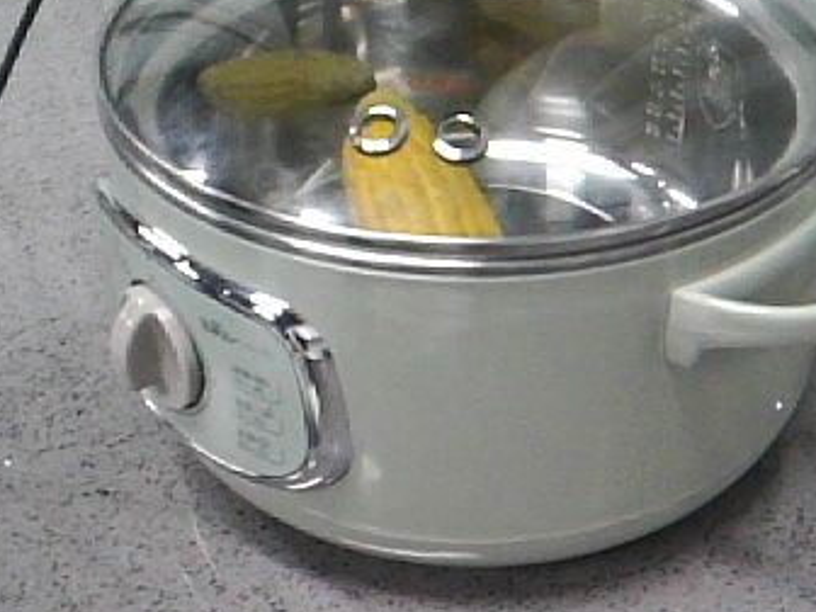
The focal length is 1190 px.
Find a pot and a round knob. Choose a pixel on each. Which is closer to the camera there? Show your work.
Pot: pixel (513, 244), depth ≈ 30.2 cm
Round knob: pixel (156, 355), depth ≈ 35.5 cm
Depths: 30.2 < 35.5
Closer: pot
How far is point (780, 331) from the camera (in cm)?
30.7
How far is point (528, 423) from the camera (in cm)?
33.5
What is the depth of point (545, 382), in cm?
32.6
